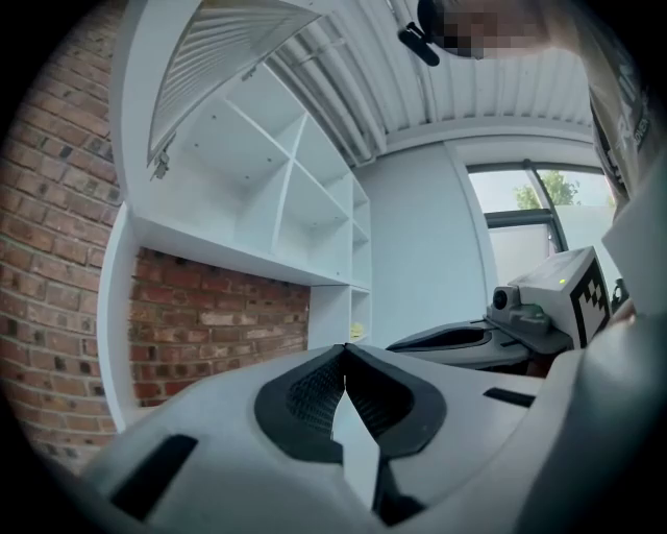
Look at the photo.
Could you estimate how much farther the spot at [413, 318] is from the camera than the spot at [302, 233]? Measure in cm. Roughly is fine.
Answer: about 24 centimeters
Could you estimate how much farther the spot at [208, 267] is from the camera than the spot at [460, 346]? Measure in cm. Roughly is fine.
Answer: about 35 centimeters
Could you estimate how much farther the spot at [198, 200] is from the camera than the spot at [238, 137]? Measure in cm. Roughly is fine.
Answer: about 5 centimeters
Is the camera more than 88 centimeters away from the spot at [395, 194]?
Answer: yep
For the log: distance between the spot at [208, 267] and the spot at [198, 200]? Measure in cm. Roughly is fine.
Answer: about 22 centimeters
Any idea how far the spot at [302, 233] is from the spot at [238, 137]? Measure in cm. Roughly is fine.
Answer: about 52 centimeters
